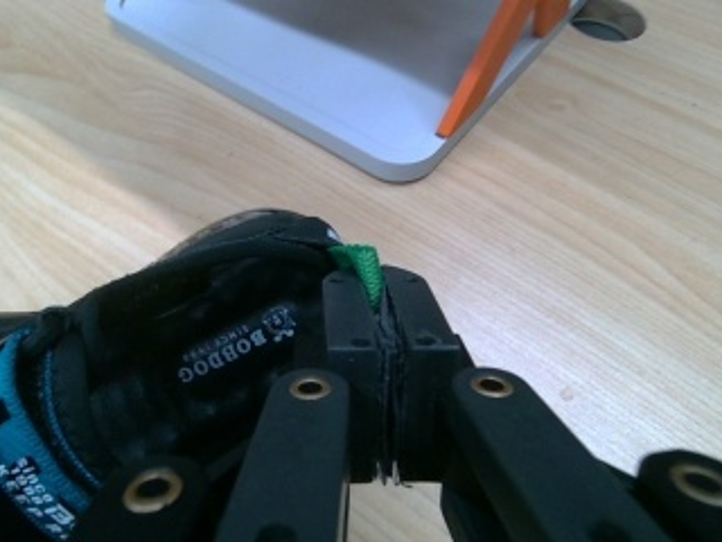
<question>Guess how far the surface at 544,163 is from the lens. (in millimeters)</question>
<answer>About 258mm.</answer>
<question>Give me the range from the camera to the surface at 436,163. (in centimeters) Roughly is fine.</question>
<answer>The camera is 25cm from the surface at 436,163.</answer>
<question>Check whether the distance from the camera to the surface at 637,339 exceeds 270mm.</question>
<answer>no</answer>
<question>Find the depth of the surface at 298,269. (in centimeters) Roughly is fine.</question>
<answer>Somewhere near 11cm.</answer>
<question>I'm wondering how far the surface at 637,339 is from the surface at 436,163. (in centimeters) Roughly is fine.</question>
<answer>Estimated: 12cm.</answer>
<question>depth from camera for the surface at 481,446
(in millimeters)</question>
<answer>That's 61mm.</answer>
